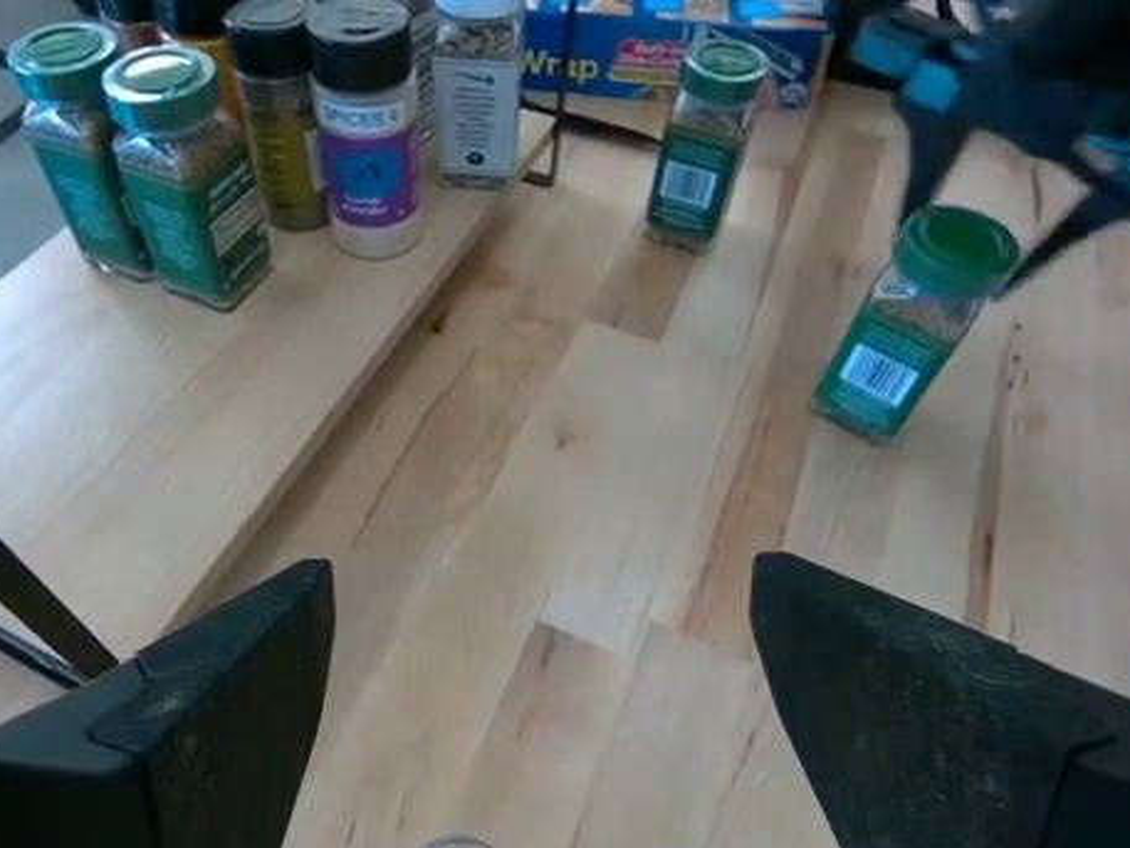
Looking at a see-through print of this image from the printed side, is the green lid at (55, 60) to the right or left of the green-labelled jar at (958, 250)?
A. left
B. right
A.
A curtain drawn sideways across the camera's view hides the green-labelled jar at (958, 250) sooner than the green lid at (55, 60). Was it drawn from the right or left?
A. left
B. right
B.
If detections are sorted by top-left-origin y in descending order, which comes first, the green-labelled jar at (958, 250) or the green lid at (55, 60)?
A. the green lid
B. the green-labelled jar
B.
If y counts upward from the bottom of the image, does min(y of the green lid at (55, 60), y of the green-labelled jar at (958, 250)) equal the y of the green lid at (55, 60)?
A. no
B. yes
A.
